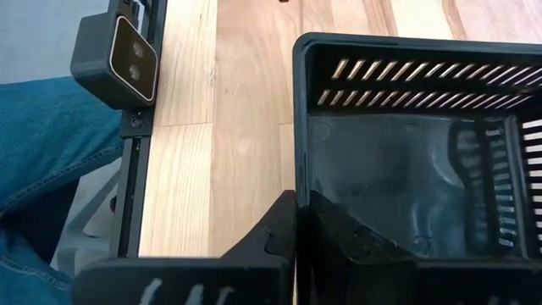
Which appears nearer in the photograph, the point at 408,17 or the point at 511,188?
the point at 511,188

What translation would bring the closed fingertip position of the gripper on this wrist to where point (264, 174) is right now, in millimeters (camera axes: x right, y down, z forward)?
(-16, -5, 69)

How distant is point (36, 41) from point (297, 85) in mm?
1697

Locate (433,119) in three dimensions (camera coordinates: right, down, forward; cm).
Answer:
(9.7, -2.1, 16.6)

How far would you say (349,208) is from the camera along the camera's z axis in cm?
15.4

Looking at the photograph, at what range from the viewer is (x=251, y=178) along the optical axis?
179mm

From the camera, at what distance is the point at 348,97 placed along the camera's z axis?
146 mm

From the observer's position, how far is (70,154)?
457 mm

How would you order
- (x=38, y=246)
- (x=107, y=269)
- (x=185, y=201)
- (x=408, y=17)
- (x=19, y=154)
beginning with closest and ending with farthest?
(x=107, y=269), (x=185, y=201), (x=408, y=17), (x=19, y=154), (x=38, y=246)

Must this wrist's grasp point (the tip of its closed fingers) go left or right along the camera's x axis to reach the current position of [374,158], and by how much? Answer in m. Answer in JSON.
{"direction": "right", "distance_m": 0.048}

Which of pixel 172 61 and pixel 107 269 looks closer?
pixel 107 269

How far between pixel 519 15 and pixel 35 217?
0.709 meters

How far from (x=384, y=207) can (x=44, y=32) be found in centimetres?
172.6

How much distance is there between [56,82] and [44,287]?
330 millimetres

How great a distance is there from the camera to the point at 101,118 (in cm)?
46.2

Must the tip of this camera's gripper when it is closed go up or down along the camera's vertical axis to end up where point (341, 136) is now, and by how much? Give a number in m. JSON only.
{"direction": "up", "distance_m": 0.028}

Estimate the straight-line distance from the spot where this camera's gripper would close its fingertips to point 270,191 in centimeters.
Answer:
6.7

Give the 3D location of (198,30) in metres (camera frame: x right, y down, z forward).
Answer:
(-0.060, -0.100, 0.221)

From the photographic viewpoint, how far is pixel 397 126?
163 millimetres

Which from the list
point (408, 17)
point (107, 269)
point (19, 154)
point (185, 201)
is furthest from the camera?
point (19, 154)

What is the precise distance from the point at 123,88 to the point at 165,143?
0.044 metres

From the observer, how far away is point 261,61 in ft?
0.675

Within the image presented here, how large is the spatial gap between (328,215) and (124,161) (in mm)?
164

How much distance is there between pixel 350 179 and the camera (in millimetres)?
156

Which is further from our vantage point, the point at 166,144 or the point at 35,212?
the point at 35,212

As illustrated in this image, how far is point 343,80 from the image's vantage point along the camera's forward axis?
129 millimetres

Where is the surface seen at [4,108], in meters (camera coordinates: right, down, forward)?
(-0.442, -0.073, 0.448)
